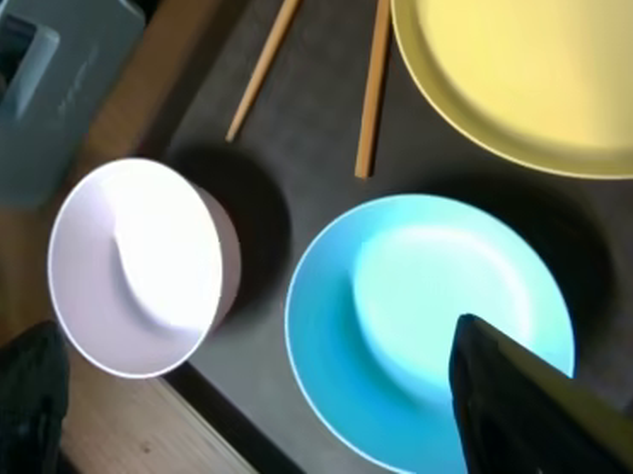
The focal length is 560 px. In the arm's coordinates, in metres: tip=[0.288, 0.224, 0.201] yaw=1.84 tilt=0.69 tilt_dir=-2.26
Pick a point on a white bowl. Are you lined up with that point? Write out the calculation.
White bowl: pixel (142, 265)
Spot straight below the gripper: (424, 280)
Gap right in the image ~ -0.176 m
Gap up in the image ~ 0.002 m
Image right, in the arm's axes = (cos(yaw), sin(yaw)) = (cos(1.84), sin(1.84)) = (-0.266, 0.964)
Image up, in the arm's axes = (-sin(yaw), cos(yaw)) = (-0.964, -0.266)
Move = gap right * image right + gap up * image up = -0.176 * (-0.266, 0.964) + 0.002 * (-0.964, -0.266) = (0.045, -0.170) m
Target = tip + move = (0.288, 0.224) + (0.045, -0.170) = (0.333, 0.054) m
Length of the move = sqrt(0.045**2 + (-0.170)**2) = 0.176 m
Lined up (within 0.02 m)? 0.176 >= 0.02, so no
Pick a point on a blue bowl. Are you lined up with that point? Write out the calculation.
Blue bowl: pixel (406, 304)
Spot straight below the gripper: (424, 280)
Gap right in the image ~ -0.010 m
Gap up in the image ~ -0.013 m
Image right, in the arm's axes = (cos(yaw), sin(yaw)) = (cos(1.84), sin(1.84)) = (-0.266, 0.964)
Image up, in the arm's axes = (-sin(yaw), cos(yaw)) = (-0.964, -0.266)
Move = gap right * image right + gap up * image up = -0.010 * (-0.266, 0.964) + (-0.013) * (-0.964, -0.266) = (0.015, -0.006) m
Target = tip + move = (0.288, 0.224) + (0.015, -0.006) = (0.303, 0.218) m
Length of the move = sqrt(0.015**2 + (-0.006)**2) = 0.016 m
Lined up (within 0.02 m)? 0.016 < 0.02, so yes
